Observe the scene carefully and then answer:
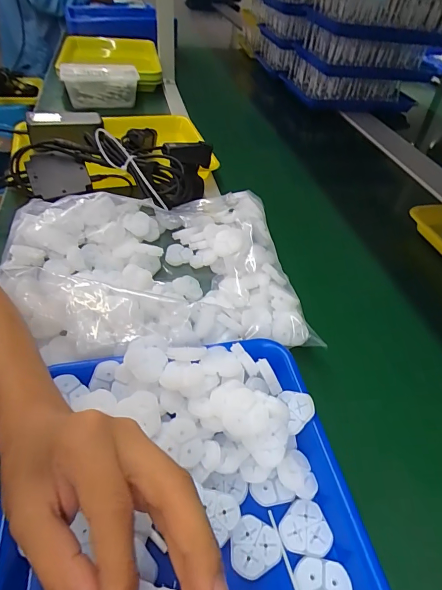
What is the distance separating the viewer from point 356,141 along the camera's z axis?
3.227ft

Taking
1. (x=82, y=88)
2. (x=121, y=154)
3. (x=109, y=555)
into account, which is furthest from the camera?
(x=82, y=88)

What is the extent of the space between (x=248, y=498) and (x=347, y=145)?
95.0cm

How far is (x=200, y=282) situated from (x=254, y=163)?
2.732ft

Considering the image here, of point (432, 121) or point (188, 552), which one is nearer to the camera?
point (188, 552)

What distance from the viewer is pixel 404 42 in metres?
0.917

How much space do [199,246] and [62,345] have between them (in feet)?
0.715

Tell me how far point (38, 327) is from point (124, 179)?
0.304 meters

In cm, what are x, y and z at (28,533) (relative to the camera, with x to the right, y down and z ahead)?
(-8.8, 10.9, 17.4)

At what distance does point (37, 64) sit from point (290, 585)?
6.928 feet

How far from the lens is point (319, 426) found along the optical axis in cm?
32.2

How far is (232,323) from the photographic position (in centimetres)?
39.6

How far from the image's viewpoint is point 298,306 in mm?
425

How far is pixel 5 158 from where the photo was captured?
5.144 ft

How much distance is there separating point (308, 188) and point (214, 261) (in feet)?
2.631

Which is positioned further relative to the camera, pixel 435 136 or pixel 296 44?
pixel 435 136

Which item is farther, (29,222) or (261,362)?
(29,222)

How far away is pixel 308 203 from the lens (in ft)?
4.040

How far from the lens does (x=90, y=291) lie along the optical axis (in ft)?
1.220

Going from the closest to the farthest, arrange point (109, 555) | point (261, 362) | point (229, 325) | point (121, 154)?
1. point (109, 555)
2. point (261, 362)
3. point (229, 325)
4. point (121, 154)

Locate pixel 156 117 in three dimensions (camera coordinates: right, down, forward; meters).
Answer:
(-0.136, -0.375, 0.804)

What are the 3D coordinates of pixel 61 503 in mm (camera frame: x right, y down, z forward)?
(-77, 101, 183)

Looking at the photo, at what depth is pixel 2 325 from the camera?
1.039 feet
